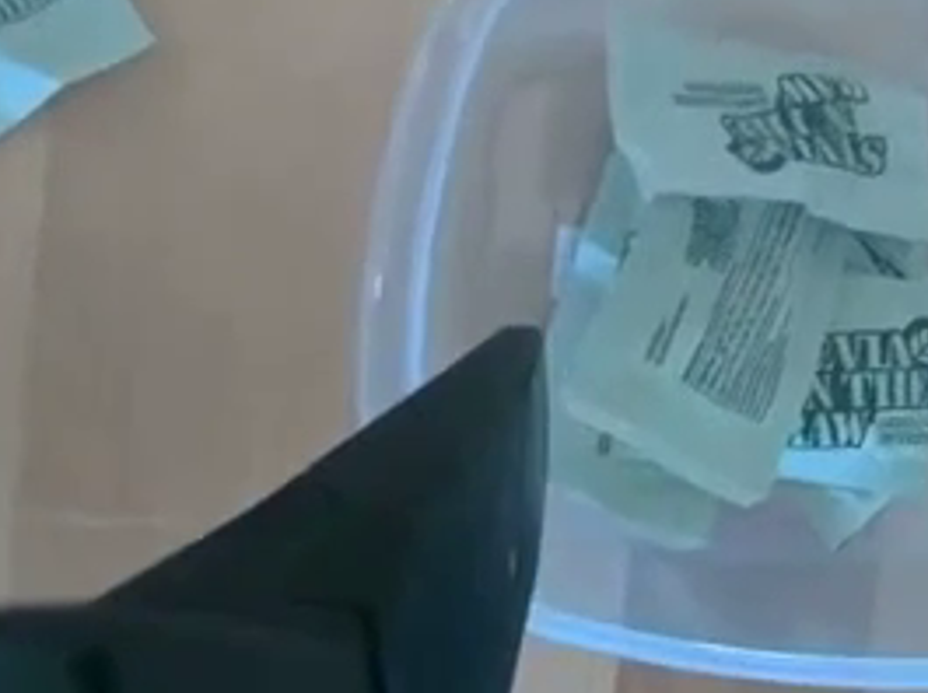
the green-and-white packet at pixel (698, 355) grasp width (cm) = 3.3
